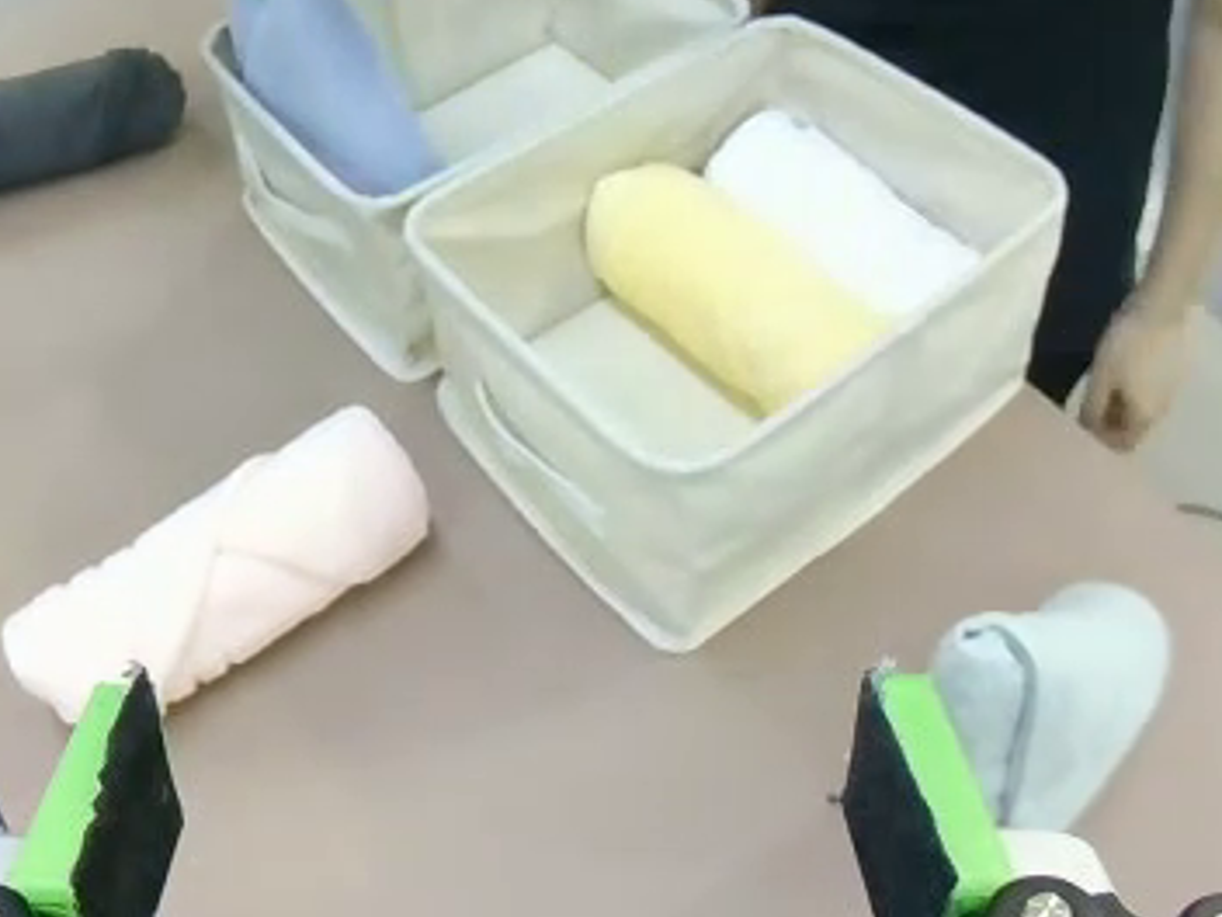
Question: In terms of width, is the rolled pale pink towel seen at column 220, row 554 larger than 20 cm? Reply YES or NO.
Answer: NO

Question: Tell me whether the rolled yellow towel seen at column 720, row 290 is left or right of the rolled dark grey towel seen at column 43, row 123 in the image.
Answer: right

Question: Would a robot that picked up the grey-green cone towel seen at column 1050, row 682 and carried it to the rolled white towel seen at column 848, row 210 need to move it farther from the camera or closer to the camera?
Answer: farther

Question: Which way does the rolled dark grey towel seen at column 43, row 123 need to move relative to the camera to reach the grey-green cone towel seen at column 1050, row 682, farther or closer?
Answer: closer

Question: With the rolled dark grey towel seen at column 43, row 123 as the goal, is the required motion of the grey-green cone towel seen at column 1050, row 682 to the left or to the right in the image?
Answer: left

